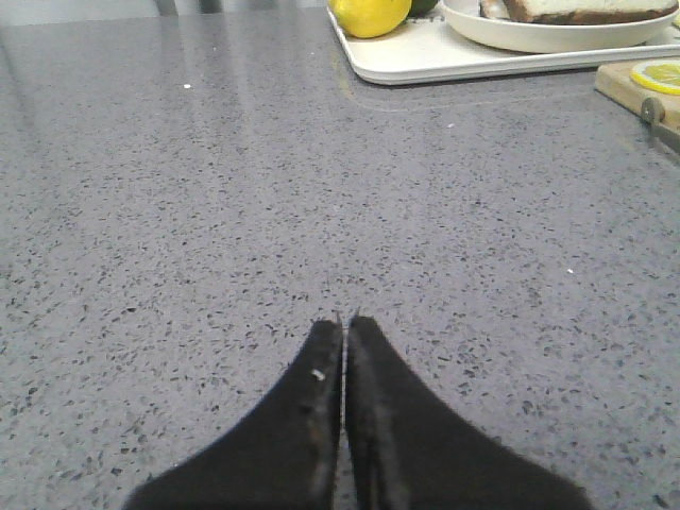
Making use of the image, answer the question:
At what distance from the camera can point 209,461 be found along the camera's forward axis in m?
0.065

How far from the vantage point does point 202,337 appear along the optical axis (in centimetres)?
18.6

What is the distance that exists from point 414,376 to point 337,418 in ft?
0.059

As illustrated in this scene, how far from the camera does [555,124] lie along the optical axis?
0.321 m

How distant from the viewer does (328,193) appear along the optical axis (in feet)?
0.874

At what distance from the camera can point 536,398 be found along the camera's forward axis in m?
0.158

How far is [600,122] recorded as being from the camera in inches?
12.62

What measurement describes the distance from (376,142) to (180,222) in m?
0.127

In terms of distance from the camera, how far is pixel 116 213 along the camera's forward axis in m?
0.260

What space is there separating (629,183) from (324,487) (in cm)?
24.8

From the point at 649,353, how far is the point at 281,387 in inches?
5.44

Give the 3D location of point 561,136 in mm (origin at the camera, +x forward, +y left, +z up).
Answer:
(308, -130, 56)

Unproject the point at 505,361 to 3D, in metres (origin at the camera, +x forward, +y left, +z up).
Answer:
(0.170, -0.053, -0.042)

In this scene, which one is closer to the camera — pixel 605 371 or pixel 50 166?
pixel 605 371

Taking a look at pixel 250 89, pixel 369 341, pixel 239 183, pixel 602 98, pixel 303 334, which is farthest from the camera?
pixel 250 89

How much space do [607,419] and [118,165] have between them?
273 millimetres

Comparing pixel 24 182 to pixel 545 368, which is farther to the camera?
pixel 24 182

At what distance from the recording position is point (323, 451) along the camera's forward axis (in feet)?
0.231

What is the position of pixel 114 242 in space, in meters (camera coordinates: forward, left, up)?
(0.238, 0.103, -0.005)

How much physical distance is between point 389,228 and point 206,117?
0.615 feet

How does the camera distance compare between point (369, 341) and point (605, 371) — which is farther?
point (605, 371)

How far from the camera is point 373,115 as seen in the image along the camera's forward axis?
350mm

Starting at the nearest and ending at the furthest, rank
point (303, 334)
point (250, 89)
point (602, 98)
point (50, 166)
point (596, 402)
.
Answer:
point (596, 402), point (303, 334), point (50, 166), point (602, 98), point (250, 89)
